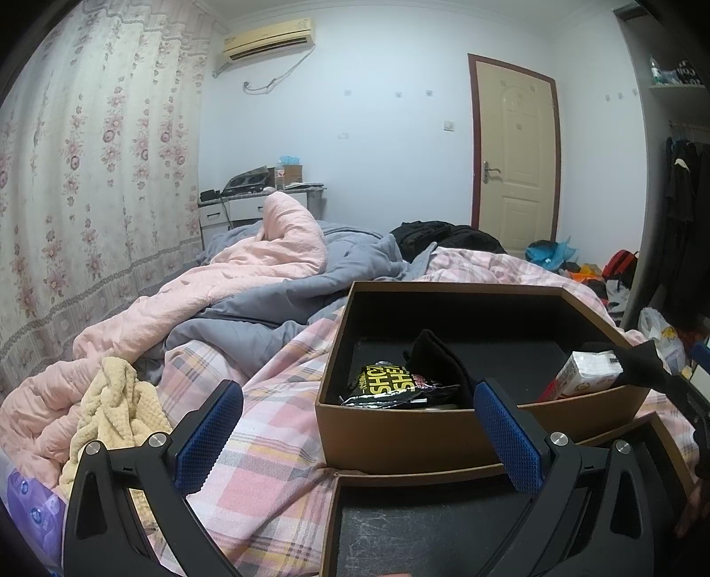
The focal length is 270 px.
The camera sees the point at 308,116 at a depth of 70.1 inches.
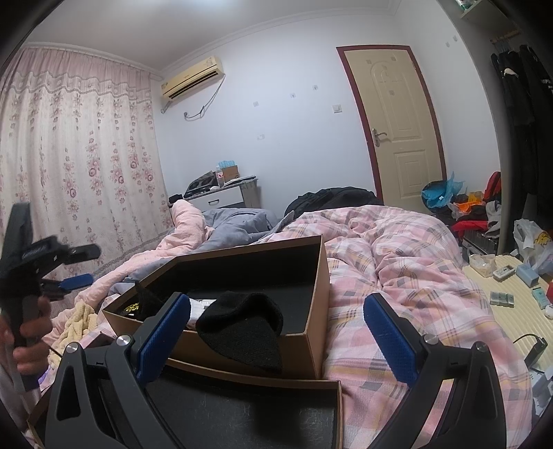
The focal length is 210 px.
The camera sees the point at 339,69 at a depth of 64.3 inches.
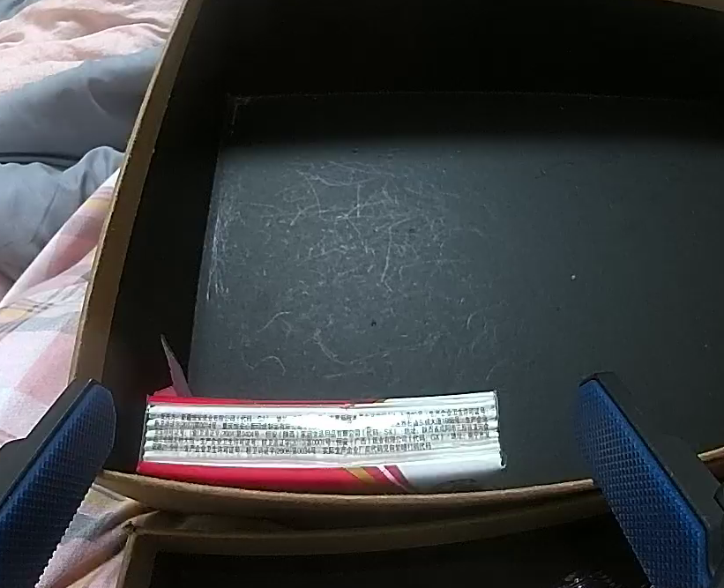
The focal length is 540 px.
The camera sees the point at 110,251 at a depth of 5.5 inches.
